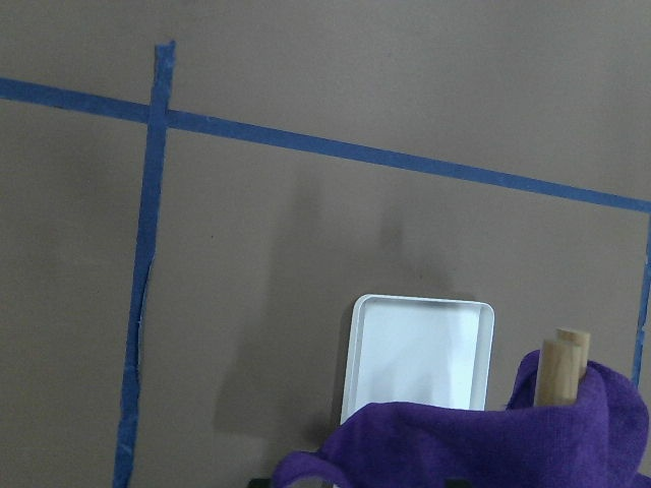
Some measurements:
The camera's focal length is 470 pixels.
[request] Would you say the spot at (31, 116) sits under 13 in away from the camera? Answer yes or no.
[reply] Yes.
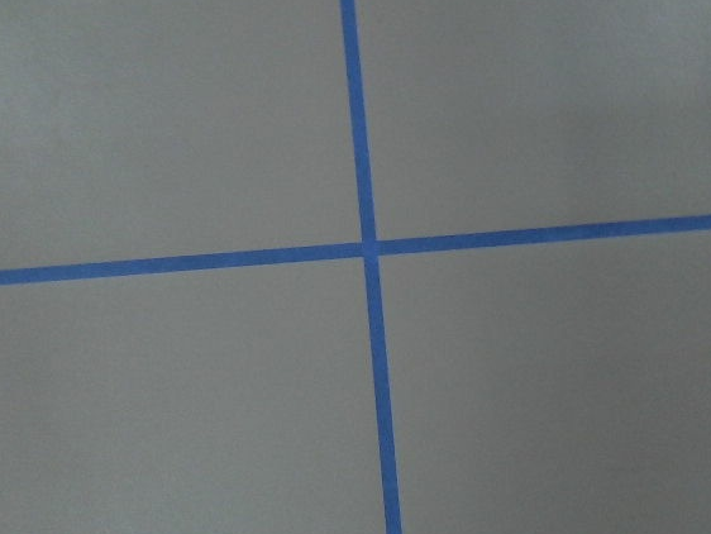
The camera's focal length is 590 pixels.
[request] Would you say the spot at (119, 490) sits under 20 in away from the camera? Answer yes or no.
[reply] Yes.
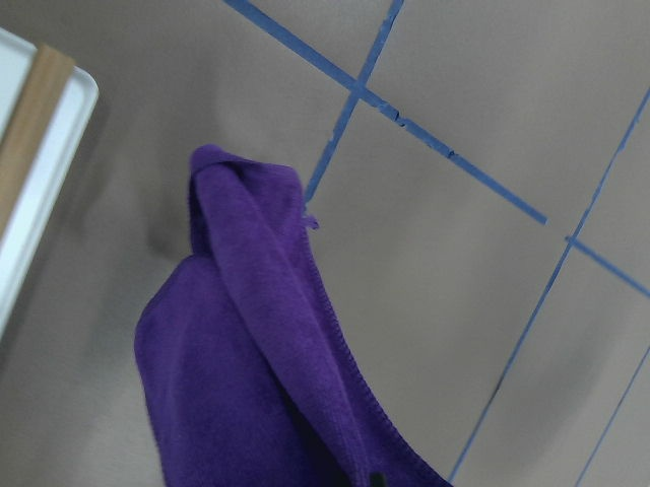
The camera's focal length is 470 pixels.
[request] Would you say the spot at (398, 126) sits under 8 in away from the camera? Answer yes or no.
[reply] No.
